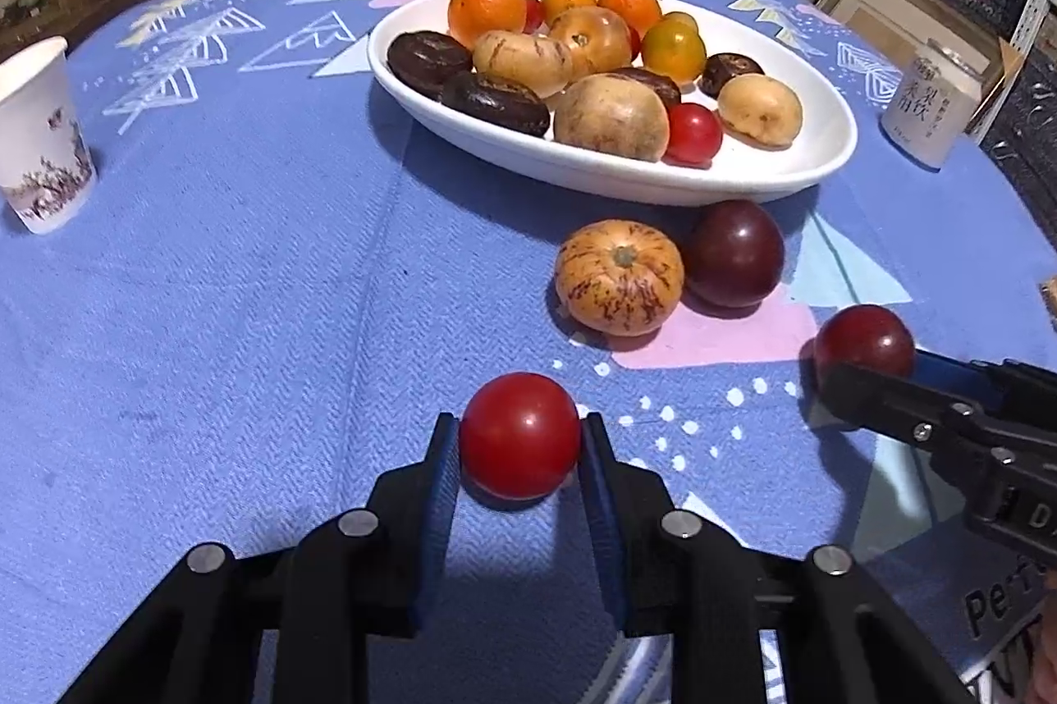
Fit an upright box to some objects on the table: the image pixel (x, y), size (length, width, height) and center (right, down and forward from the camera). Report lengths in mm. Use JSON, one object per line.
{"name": "small orange pumpkin", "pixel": [620, 278], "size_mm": [37, 32, 30], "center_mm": [27, -18, 157]}

